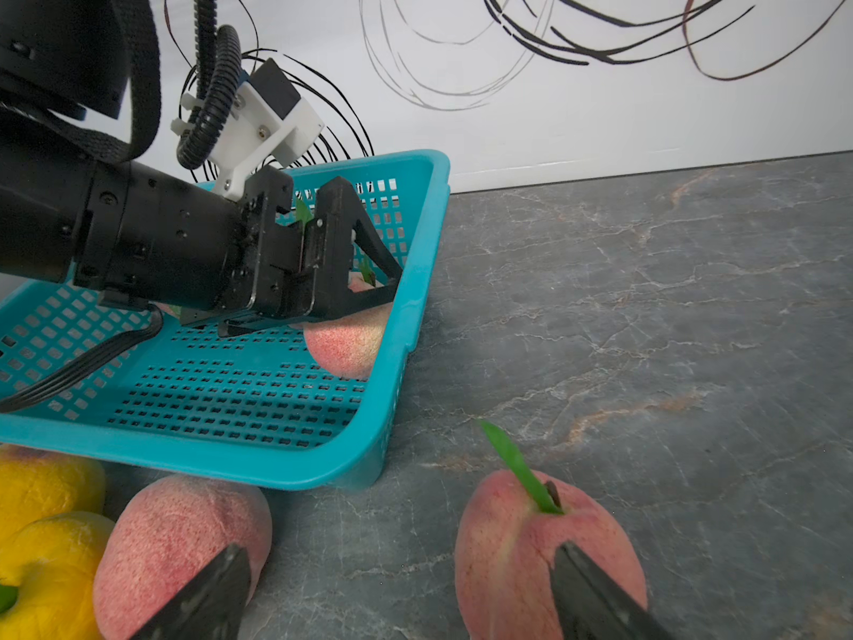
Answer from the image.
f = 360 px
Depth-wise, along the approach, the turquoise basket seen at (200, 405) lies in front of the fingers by 7.1 inches.
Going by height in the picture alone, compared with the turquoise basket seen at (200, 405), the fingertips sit lower.
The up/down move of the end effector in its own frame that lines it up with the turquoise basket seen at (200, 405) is 4.4 inches down.
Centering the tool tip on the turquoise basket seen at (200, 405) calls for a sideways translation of 6.8 inches left.
